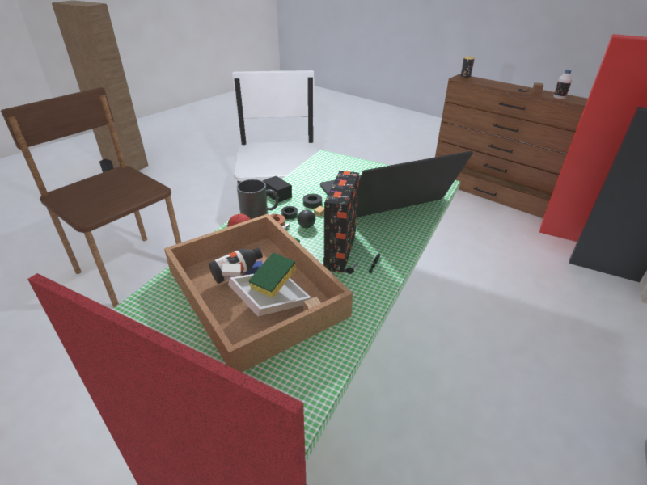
Please tell me whether the mug near <254, 200> or the sponge near <272, 275> is farther from the camera. -> the mug
Range to the box near <340, 221>? Give it in meters. -> approximately 1.03 metres
What's the camera's distance to the ball near <306, 218>? Give it in meters. -> approximately 1.25 metres
Checking: how far is pixel <167, 202> from my camera right now? Give it in meters. -> approximately 1.98 metres
